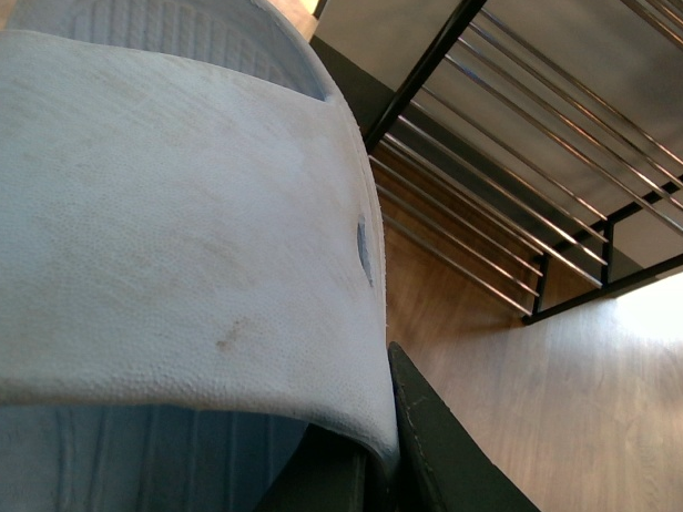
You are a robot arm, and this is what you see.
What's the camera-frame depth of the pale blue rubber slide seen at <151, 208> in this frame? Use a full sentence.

The camera is 60 millimeters from the pale blue rubber slide seen at <151, 208>.

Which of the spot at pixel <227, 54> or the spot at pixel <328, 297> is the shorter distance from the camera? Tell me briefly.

The spot at pixel <328, 297> is closer to the camera.

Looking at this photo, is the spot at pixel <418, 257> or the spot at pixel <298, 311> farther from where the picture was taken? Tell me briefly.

It would be the spot at pixel <418, 257>.

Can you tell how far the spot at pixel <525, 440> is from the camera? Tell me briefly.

I'd say 683 millimeters.

